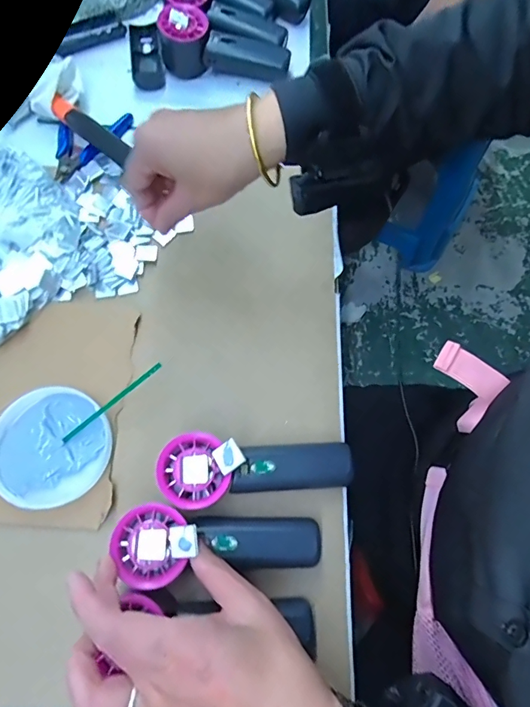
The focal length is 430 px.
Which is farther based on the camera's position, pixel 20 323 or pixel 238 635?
pixel 20 323

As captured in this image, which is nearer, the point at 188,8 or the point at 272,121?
the point at 272,121

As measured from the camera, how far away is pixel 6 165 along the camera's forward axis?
1.502ft

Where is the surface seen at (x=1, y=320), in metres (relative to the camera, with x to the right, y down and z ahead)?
(-0.247, -0.031, 0.403)

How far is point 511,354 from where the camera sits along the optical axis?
3.864 ft

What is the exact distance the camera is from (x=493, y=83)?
0.893 ft

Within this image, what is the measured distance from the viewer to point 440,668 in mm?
346

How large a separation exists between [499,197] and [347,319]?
653 millimetres

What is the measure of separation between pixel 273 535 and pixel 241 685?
0.358 feet

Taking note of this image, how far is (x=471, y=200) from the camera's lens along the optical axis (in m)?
1.363

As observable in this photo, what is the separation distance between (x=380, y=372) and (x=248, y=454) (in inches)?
34.30

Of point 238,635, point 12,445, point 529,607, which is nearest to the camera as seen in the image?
point 529,607

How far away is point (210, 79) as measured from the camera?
53.6 cm

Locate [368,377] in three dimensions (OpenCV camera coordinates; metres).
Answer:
(0.280, 0.064, 1.161)

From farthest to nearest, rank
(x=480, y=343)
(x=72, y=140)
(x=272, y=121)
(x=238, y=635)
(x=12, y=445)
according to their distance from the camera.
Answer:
(x=480, y=343) > (x=72, y=140) > (x=12, y=445) > (x=272, y=121) > (x=238, y=635)

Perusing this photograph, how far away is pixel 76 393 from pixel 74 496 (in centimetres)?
8.9

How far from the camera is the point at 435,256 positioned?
4.152 feet

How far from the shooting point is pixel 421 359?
1.169 m

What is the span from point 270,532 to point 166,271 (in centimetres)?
27.6

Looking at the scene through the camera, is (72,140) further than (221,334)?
Yes

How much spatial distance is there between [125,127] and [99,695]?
1.774 feet

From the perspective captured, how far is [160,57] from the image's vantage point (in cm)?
55.0

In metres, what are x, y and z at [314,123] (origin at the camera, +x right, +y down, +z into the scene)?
(0.032, -0.150, 0.279)
